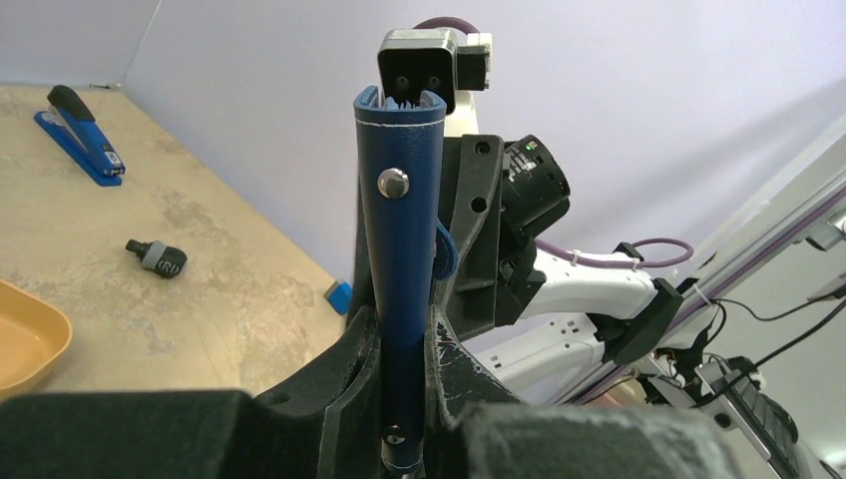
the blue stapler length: 144 mm
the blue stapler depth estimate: 588 mm
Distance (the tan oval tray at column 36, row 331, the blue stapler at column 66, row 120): 345 mm
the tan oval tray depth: 398 mm
